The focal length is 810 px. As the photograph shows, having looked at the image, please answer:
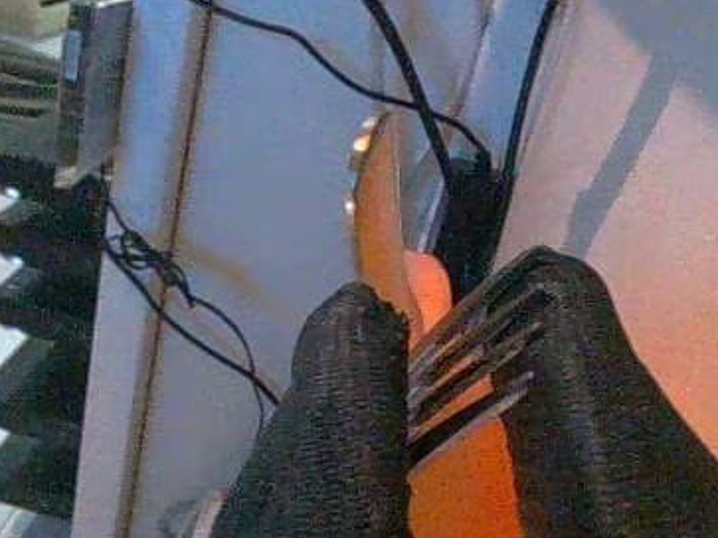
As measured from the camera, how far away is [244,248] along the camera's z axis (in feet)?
1.739

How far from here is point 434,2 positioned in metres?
0.453

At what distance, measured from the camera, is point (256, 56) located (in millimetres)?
469

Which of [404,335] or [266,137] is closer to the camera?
[404,335]

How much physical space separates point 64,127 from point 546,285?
0.418m

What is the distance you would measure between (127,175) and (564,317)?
45.5 cm

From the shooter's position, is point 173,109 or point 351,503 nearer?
point 351,503

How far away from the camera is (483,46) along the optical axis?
1.520 ft

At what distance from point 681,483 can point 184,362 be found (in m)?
0.538

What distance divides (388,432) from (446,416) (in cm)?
2.6

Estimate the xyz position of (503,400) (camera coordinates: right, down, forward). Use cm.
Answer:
(1.5, 1.4, 8.5)

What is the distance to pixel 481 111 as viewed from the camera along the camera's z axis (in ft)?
1.549

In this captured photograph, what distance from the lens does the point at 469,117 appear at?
476 mm

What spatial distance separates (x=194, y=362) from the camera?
577mm

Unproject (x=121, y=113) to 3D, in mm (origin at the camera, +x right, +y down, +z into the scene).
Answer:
(-143, -93, 482)

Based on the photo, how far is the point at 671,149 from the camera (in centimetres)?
22.9

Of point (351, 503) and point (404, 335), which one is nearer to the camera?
point (351, 503)

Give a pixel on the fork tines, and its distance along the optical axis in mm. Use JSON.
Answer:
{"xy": [469, 360], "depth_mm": 95}
